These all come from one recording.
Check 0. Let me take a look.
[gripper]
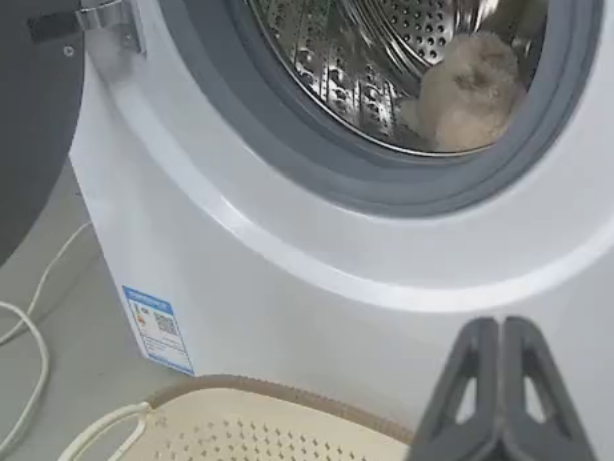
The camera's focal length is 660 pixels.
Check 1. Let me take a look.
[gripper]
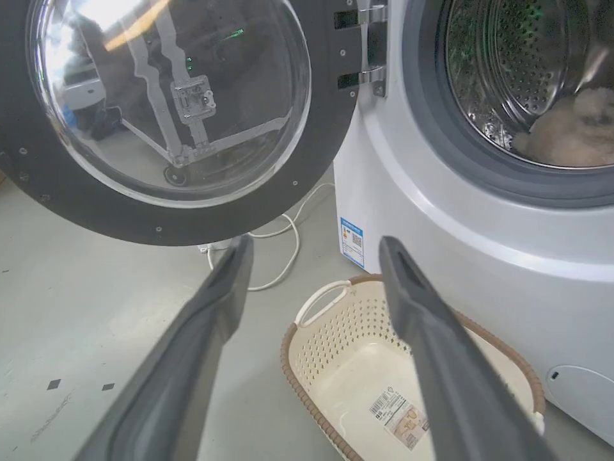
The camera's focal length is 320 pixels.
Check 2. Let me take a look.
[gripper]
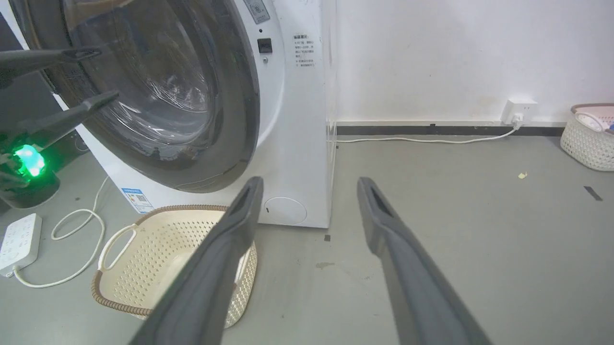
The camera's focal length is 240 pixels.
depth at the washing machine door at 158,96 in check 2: 50cm
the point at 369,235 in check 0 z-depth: 55cm
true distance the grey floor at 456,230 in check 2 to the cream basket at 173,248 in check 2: 77cm
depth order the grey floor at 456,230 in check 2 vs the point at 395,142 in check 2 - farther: the point at 395,142 in check 2
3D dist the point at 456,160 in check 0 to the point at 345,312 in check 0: 17cm
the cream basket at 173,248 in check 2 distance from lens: 63cm
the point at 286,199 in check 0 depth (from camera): 59cm
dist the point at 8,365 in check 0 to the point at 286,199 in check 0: 52cm
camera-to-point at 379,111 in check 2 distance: 98cm
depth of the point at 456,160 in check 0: 51cm
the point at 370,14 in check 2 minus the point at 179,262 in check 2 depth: 15cm
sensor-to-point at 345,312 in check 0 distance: 59cm
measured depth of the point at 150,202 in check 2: 69cm
